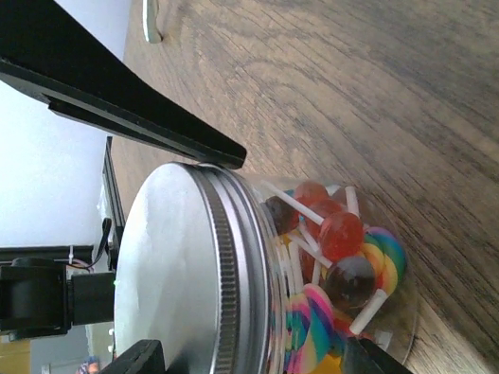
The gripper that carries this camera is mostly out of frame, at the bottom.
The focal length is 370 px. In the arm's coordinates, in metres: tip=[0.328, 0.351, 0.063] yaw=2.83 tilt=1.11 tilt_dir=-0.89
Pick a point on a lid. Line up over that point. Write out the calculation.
Lid: at (191, 289)
Where the gripper would land: (254, 360)
Error right in the picture ≈ 0.001 m
Error up in the picture ≈ 0.019 m
Picture right, in the arm's axes = (cos(yaw), sin(yaw)) = (cos(2.83), sin(2.83)) = (-0.952, 0.307)
Picture up, in the arm's axes = (-sin(yaw), cos(yaw)) = (-0.307, -0.952)
Move = error right × picture right + error up × picture up = 0.001 × (-0.952, 0.307) + 0.019 × (-0.307, -0.952) = (-0.007, -0.018) m
New position = tip + move = (0.328, 0.351) + (-0.007, -0.018) = (0.321, 0.333) m
Distance to move = √((-0.007)² + (-0.018)²) = 0.019 m
Already lined up (within 0.02 m)? 0.019 < 0.02, so yes
